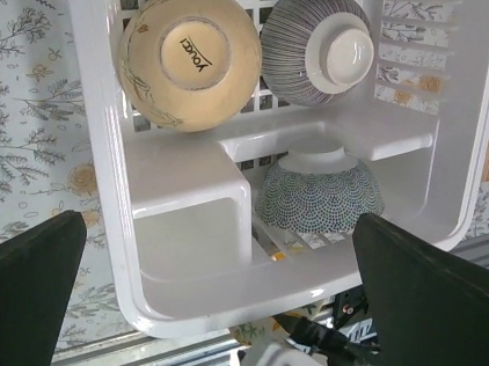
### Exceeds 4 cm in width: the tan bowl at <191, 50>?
yes

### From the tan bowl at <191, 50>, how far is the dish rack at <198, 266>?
16.4 cm

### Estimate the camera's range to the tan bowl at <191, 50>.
30.2 cm

